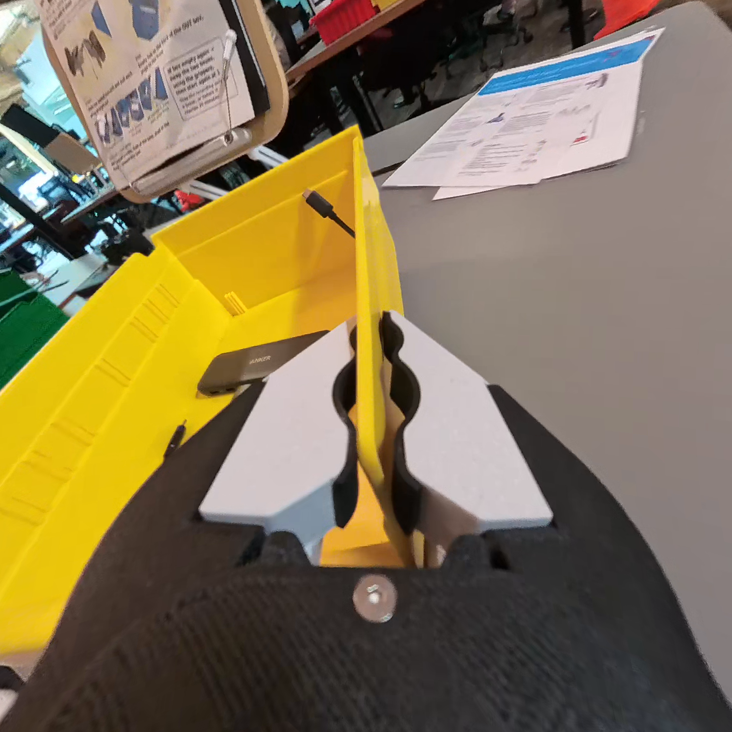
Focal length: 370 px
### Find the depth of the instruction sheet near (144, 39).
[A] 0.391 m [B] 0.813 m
[A]

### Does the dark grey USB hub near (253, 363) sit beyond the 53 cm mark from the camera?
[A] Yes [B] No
[B]

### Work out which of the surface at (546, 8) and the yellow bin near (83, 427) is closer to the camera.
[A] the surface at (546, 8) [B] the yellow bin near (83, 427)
[B]

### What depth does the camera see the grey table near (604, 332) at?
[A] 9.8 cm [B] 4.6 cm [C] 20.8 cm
[C]

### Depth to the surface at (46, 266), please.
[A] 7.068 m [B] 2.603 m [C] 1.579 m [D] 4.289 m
[D]

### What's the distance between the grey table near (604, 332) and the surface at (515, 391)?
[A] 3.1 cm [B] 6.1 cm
[B]

